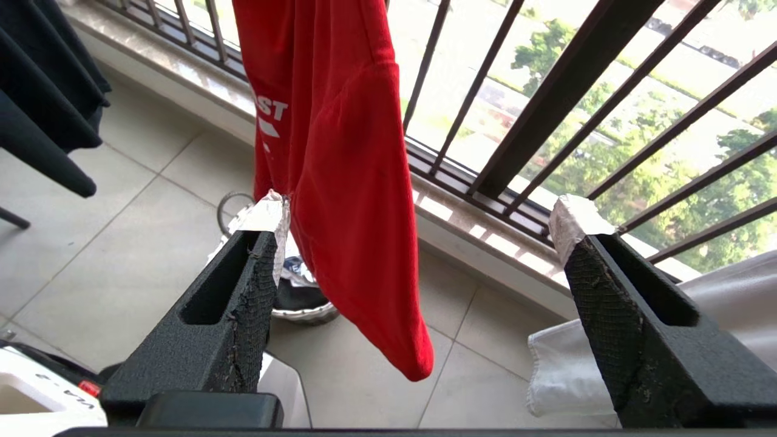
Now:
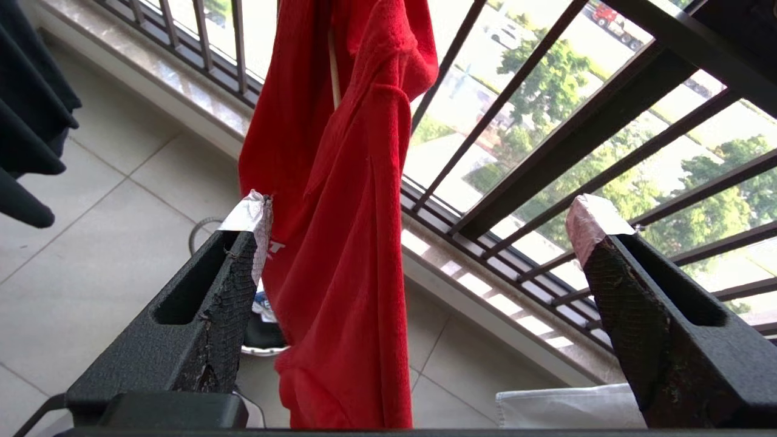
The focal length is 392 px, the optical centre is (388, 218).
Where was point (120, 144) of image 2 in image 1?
[149, 146]
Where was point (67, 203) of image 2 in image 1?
[106, 202]
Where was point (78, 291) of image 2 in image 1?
[121, 280]
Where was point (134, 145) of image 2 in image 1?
[162, 145]
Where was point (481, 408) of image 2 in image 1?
[518, 370]
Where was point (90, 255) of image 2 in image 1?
[130, 247]
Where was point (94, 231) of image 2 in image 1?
[132, 226]
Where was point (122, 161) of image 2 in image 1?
[153, 160]
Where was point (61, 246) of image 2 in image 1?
[103, 241]
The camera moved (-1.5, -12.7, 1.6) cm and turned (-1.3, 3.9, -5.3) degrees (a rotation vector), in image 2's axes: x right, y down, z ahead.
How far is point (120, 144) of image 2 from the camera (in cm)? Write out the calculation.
Match in image 1: (149, 146)
Lens distortion: small
With the camera's turn undone = (149, 146) rotated by (1.3, -3.9, 5.3) degrees = (118, 109)
Shift in y = 109 - 144 = -35 px
Pixels from centre = 109 - 218 = -109 px
Depth = (focal length × move down - pixels from centre × move ahead) / shift = (392 × (-12.7) - (-109) × 1.6) / (-35) = (-4978.4 - (-174.4)) / (-35) = -4804 / (-35) = 137.3 cm
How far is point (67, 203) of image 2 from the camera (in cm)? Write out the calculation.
Match in image 1: (106, 202)
Lens distortion: small
With the camera's turn undone = (106, 202) rotated by (1.3, -3.9, 5.3) degrees = (66, 163)
Shift in y = 163 - 203 = -40 px
Pixels from centre = 163 - 218 = -55 px
Depth = (focal length × move down - pixels from centre × move ahead) / shift = (392 × (-12.7) - (-55) × 1.6) / (-40) = (-4978.4 - (-88)) / (-40) = -4890.4 / (-40) = 122.3 cm
